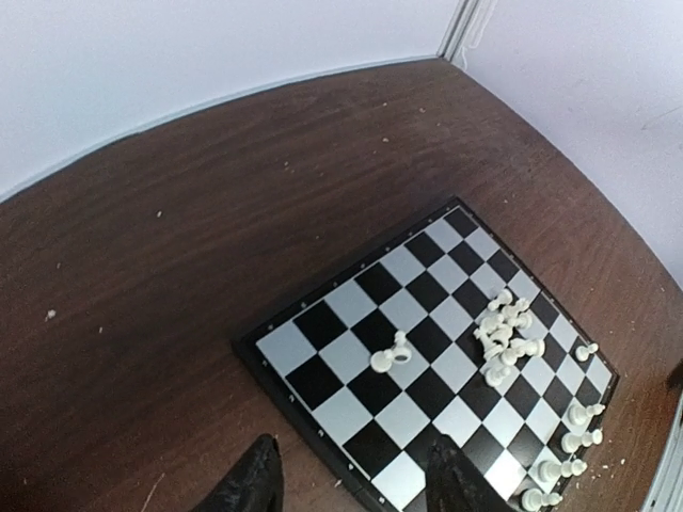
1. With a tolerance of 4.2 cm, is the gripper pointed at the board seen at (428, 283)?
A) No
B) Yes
A) No
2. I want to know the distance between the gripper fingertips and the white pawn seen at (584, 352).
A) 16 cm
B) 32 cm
B) 32 cm
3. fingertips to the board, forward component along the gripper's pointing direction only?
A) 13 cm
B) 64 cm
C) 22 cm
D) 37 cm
C) 22 cm
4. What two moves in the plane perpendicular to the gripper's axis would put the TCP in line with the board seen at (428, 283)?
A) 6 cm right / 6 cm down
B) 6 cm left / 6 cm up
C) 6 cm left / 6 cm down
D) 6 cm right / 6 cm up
A) 6 cm right / 6 cm down
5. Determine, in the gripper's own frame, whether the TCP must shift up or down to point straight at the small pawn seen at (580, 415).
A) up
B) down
B) down
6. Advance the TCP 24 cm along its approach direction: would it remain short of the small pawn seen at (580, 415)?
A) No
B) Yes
A) No
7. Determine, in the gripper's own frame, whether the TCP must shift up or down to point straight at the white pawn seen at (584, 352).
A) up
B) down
B) down
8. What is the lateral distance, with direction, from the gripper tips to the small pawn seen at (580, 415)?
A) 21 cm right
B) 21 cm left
A) 21 cm right
